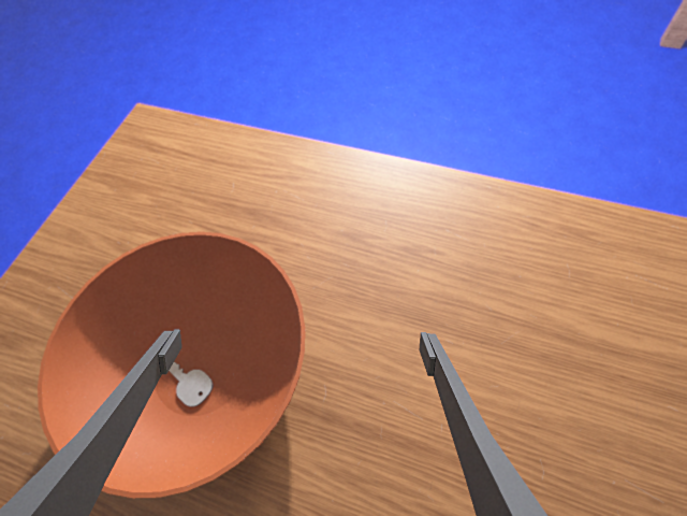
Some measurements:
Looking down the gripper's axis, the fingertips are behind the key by 0.15 m.
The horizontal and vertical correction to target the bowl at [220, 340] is 0.08 m left and 0.11 m down.
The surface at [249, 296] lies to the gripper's left.
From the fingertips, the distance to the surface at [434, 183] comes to 0.31 m.
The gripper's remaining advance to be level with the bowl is 0.18 m.
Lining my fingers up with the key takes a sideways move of 0.10 m left.
